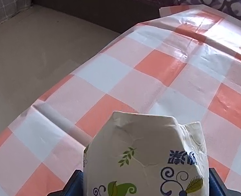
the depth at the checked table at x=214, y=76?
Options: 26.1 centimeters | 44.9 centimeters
26.1 centimeters
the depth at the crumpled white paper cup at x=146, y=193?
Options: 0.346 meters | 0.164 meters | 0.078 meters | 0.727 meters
0.078 meters
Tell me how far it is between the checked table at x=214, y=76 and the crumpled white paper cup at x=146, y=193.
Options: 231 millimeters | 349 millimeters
231 millimeters
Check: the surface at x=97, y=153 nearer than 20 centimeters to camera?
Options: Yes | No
Yes
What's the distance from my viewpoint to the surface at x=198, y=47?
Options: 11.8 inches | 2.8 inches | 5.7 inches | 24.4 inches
11.8 inches
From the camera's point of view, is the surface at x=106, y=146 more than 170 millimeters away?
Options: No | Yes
No
